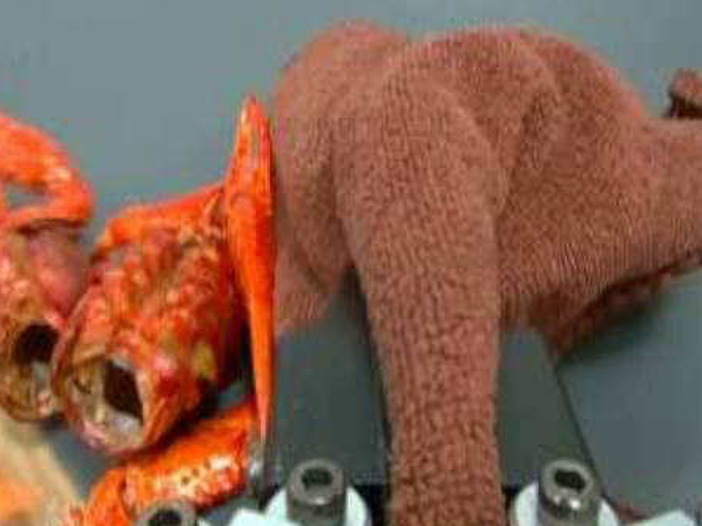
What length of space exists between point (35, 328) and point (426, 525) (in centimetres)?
10.6

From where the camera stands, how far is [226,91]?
27.7 centimetres

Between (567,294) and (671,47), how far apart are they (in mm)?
181

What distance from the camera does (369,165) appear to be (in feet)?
0.425

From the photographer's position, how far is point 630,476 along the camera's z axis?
0.541 feet

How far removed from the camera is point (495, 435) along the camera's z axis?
10.4 centimetres

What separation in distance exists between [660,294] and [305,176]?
0.353ft

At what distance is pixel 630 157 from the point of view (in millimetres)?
160

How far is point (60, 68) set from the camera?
0.288 m

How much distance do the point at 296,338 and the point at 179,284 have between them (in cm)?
5.1

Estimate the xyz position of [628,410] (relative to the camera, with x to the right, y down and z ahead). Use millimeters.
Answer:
(64, 26, 177)

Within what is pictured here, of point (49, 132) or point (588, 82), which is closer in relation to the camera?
point (588, 82)

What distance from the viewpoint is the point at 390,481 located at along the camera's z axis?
97 millimetres

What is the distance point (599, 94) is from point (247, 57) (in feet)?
0.546

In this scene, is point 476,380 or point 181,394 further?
point 181,394

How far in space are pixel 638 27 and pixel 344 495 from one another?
0.874 feet

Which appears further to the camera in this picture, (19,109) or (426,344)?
(19,109)

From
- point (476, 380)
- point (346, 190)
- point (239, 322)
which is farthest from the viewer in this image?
point (239, 322)

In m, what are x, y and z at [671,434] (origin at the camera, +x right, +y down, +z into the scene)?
(0.072, 0.029, 0.173)

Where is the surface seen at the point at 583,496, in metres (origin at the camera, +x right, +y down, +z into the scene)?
(0.028, 0.021, 0.093)

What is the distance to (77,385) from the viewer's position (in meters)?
0.152

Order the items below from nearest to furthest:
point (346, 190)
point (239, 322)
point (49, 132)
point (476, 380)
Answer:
point (476, 380), point (346, 190), point (239, 322), point (49, 132)

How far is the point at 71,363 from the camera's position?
0.152 m
